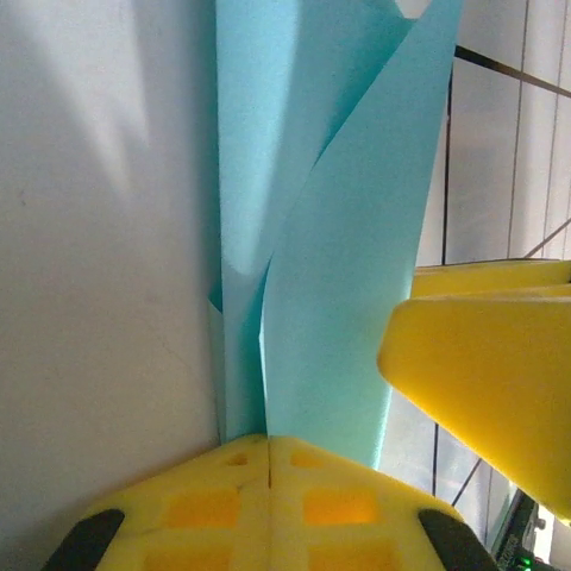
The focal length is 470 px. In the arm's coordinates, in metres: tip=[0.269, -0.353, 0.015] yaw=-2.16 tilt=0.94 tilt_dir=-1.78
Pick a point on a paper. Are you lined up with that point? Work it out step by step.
Paper: pixel (332, 86)
Where the gripper would land if lowered vertically: (241, 450)
Error right in the picture: about 0.016 m
Error up in the picture: about 0.073 m
Picture right, in the arm's axes = (cos(yaw), sin(yaw)) = (cos(-2.16), sin(-2.16)) = (-0.556, -0.831)
Picture up, in the arm's axes = (-sin(yaw), cos(yaw)) = (0.831, -0.556)
Move = error right * picture right + error up * picture up = 0.016 * (-0.556, -0.831) + 0.073 * (0.831, -0.556) = (0.052, -0.054) m
Target = tip + move = (0.269, -0.353) + (0.052, -0.054) = (0.321, -0.407) m
Distance to move = sqrt(0.052^2 + (-0.054)^2) = 0.075 m
Lined up (within 0.02 m)? 0.075 >= 0.02, so no
